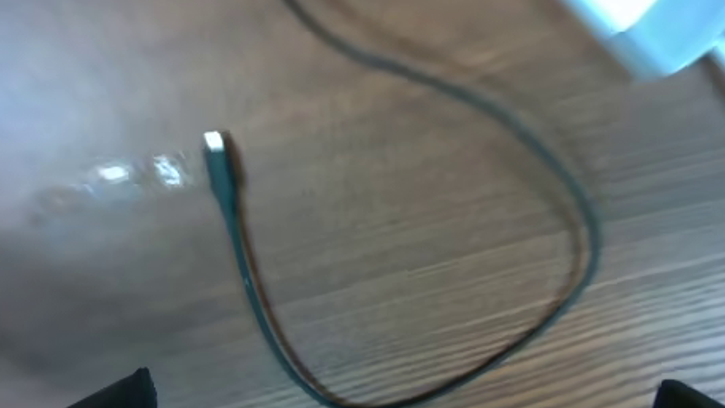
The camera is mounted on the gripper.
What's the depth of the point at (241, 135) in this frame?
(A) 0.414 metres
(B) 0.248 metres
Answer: B
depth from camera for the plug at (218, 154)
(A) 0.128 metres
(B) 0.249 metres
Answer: B
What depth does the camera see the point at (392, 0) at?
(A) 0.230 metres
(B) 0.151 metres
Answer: A
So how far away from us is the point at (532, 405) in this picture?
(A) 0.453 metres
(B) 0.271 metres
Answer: B
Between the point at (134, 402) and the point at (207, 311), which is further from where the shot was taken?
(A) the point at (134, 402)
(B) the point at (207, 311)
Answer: B
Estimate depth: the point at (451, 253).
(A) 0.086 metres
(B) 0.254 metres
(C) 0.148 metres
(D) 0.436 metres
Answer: B
